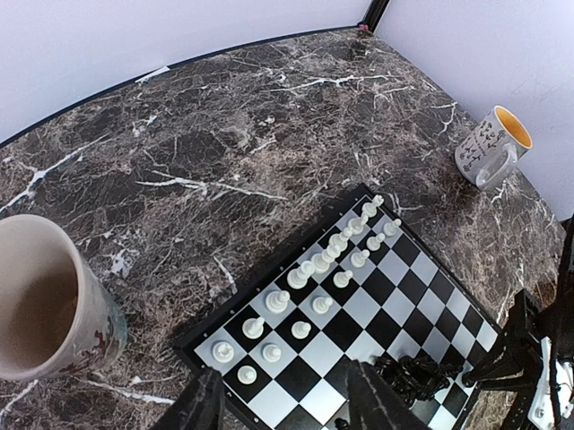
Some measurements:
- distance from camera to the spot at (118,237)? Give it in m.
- 0.282 m
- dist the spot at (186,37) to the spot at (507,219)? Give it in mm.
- 620 mm
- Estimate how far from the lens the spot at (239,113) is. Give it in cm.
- 39.8 cm
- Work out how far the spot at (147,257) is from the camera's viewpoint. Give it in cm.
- 28.1 cm
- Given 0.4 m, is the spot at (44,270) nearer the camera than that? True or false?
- True
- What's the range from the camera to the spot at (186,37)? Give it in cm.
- 42.1 cm
